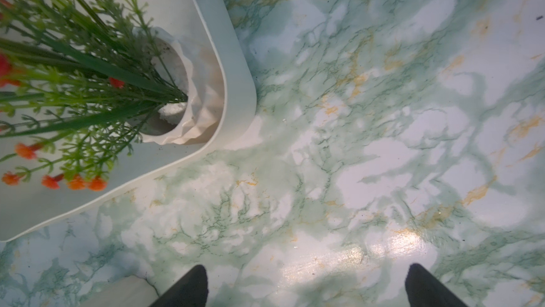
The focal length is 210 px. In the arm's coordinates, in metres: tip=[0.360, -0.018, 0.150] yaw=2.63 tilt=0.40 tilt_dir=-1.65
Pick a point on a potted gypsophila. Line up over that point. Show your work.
Potted gypsophila: pixel (89, 76)
Where the gripper would land: (321, 194)
Error right in the image ≈ -0.121 m
Error up in the image ≈ 0.089 m
Image right, in the arm's axes = (cos(yaw), sin(yaw)) = (cos(2.63), sin(2.63)) = (-0.872, 0.490)
Image up, in the arm's axes = (-sin(yaw), cos(yaw)) = (-0.490, -0.872)
Move = error right · image right + error up · image up = -0.121 · (-0.872, 0.490) + 0.089 · (-0.490, -0.872) = (0.062, -0.137) m
Goal = tip + move = (0.360, -0.018) + (0.062, -0.137) = (0.422, -0.155) m
Distance to move = √(0.062² + (-0.137)²) = 0.150 m
Lined up before the move (within 0.02 m)? 0.150 ≥ 0.02, so no
